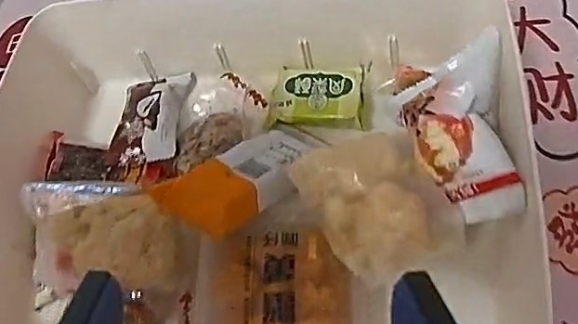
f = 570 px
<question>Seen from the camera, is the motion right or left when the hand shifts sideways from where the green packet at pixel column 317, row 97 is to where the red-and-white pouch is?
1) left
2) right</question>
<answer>2</answer>
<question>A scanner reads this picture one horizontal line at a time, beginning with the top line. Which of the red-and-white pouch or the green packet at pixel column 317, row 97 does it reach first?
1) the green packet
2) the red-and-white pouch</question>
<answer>1</answer>
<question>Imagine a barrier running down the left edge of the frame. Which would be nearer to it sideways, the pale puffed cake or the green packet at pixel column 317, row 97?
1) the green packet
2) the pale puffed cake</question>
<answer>2</answer>
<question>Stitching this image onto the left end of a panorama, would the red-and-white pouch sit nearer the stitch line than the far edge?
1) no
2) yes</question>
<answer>2</answer>
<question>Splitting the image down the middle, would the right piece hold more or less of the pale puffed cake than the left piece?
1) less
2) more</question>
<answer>1</answer>
